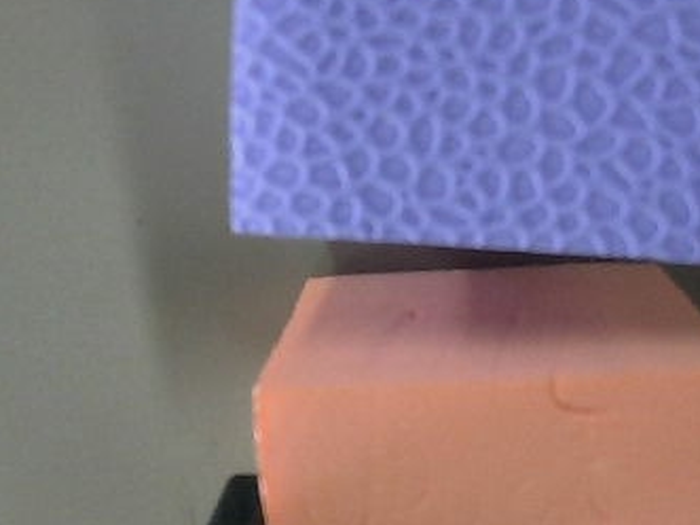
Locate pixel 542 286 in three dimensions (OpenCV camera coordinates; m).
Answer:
(0.031, 0.004, 0.159)

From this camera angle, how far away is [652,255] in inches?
4.52

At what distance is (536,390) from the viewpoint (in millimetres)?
124

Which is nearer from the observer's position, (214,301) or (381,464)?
(381,464)

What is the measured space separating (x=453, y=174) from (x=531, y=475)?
0.041 metres

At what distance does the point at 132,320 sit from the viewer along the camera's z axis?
0.184 metres

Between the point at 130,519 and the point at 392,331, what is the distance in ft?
0.257

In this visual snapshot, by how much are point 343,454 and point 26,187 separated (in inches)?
3.36

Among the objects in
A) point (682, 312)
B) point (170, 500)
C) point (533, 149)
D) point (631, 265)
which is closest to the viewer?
point (533, 149)

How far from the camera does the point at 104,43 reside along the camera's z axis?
17.3 centimetres

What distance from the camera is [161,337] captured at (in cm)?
18.4

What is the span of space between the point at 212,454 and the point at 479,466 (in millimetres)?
75

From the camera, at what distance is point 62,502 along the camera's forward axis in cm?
19.3

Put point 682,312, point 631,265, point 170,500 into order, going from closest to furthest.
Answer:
1. point 682,312
2. point 631,265
3. point 170,500

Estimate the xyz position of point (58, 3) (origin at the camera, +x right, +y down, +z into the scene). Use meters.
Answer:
(-0.049, -0.044, 0.172)

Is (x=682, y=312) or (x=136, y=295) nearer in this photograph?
(x=682, y=312)

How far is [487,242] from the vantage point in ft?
0.383

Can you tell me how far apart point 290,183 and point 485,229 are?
0.023 meters

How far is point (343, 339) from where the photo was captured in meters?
0.141

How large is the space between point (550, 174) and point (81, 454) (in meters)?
0.115

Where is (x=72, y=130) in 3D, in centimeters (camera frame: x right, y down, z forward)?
(-4.8, -2.3, 17.7)

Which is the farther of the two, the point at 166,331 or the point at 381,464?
the point at 166,331

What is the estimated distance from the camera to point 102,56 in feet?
0.570
